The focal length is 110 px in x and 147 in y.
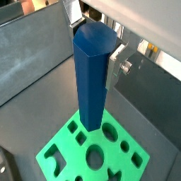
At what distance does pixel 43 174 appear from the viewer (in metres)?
0.331

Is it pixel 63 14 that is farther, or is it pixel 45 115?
pixel 63 14

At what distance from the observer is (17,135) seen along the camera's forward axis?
0.388m

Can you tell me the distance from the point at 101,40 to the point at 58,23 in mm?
494

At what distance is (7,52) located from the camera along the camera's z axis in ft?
1.452

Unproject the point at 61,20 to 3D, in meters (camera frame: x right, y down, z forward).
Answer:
(-0.133, -0.265, 0.550)

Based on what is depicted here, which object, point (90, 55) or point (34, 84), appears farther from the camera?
point (34, 84)

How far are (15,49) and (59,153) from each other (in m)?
0.365

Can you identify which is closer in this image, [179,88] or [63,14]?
[179,88]

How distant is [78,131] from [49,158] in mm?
97

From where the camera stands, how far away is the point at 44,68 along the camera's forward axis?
1.726 feet

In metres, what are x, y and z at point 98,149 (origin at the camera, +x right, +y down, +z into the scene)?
(0.031, 0.137, 0.339)

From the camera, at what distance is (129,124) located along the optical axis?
16.03 inches

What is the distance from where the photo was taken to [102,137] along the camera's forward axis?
1.096 feet

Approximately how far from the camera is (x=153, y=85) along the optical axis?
35.2 cm

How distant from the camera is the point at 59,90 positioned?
0.483 meters

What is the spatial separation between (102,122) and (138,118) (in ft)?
0.511
